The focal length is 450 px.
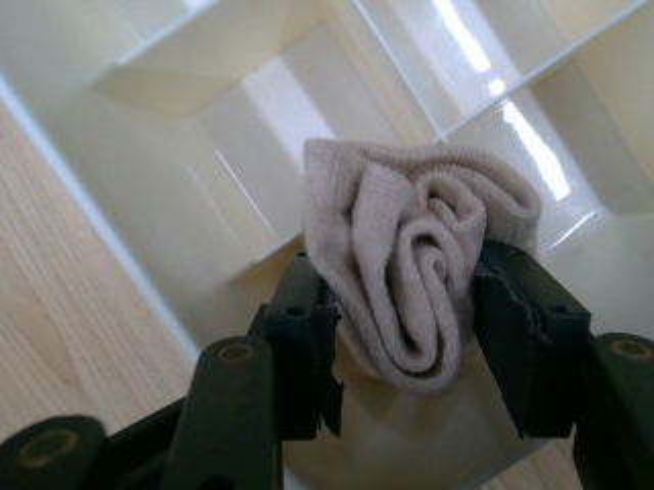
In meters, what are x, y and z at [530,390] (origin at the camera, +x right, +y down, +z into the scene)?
(0.032, 0.023, 0.067)

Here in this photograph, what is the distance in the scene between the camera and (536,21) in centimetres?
14.6

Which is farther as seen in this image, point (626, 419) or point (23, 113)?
point (23, 113)

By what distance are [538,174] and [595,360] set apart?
103 mm

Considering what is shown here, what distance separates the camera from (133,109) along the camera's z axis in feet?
0.427

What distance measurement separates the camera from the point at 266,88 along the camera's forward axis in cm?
15.7

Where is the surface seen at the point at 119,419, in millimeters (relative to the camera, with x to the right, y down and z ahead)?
(-78, 66, 174)

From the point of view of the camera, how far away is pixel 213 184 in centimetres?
15.6

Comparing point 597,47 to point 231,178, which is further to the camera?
point 231,178

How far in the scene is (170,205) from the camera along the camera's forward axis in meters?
0.113

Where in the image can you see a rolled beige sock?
(415, 266)

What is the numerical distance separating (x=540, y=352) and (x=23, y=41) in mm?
116

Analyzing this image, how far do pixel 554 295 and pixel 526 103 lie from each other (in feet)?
0.329

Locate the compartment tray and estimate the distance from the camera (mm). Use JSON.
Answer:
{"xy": [191, 192], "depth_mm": 132}

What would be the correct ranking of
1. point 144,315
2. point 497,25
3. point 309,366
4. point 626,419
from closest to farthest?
point 626,419, point 309,366, point 497,25, point 144,315

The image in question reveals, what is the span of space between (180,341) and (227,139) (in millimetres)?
94

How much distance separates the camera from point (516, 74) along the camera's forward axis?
0.486 ft

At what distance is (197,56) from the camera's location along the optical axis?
0.127 meters

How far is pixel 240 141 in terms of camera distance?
0.159 metres
